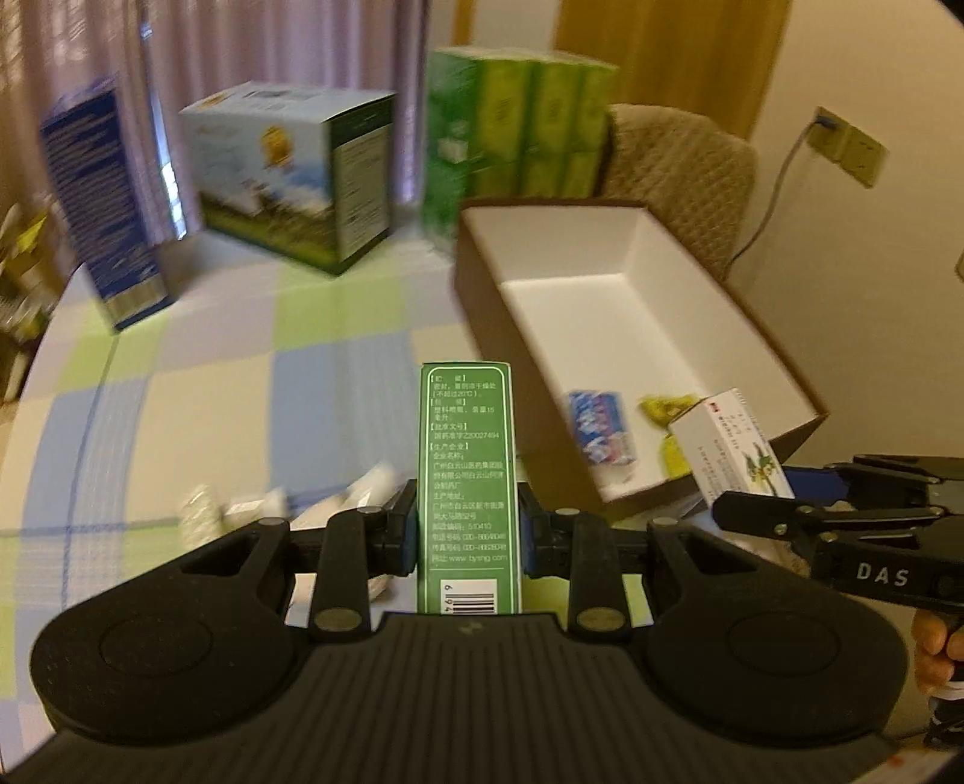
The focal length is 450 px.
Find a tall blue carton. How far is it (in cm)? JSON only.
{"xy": [103, 205], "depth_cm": 32.4}
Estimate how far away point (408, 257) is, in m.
0.566
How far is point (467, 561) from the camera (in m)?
0.119
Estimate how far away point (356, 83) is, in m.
1.129
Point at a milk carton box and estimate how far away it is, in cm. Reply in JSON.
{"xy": [290, 181], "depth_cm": 44.2}
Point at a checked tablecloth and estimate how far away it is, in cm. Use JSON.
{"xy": [211, 374], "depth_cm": 41.1}
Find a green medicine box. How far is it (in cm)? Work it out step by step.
Location: (467, 483)
Edges: (418, 488), (516, 488)
Size in the image = 516 - 418 = 98 px
Physical size ≈ 2.8 cm
Depth = focal length × physical size / size in the image = 450 × 2.8 / 98 = 12.9 cm
